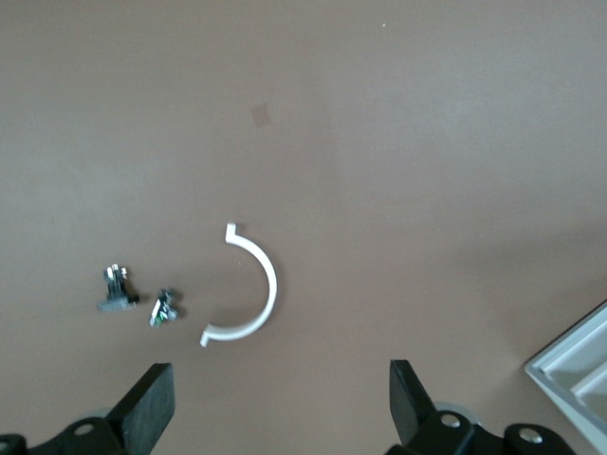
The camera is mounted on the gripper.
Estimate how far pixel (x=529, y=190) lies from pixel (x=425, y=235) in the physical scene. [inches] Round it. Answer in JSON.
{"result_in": 7}

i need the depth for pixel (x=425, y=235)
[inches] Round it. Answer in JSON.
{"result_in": 22}

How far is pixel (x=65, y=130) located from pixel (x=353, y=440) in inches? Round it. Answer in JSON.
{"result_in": 26}

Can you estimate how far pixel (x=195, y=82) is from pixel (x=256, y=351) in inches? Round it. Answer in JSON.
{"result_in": 17}

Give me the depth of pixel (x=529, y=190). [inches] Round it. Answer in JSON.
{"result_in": 21}

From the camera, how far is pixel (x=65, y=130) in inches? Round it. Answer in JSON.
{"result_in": 22}

